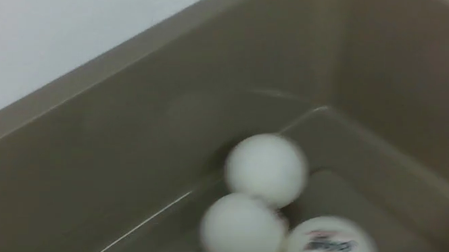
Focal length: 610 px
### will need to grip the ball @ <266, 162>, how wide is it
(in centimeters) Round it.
It's about 4 centimeters across.

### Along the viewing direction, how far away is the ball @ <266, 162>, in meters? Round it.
0.32 meters or so.

